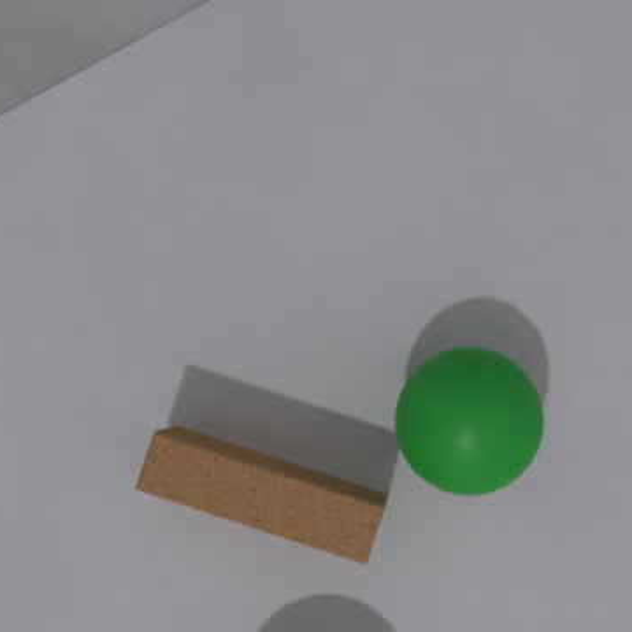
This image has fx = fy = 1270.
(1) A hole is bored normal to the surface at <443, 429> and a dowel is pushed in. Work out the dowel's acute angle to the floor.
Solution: 68°
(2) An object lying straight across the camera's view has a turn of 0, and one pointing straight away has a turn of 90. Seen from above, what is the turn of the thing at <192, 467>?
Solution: 18°
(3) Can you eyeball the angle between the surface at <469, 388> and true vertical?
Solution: 63°
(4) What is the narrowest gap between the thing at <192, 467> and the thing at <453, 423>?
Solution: 0.5 in
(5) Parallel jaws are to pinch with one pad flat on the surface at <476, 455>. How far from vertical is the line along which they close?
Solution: 25°
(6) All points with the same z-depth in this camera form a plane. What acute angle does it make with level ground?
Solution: 6°
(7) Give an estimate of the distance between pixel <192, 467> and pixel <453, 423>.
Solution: 2.9 in
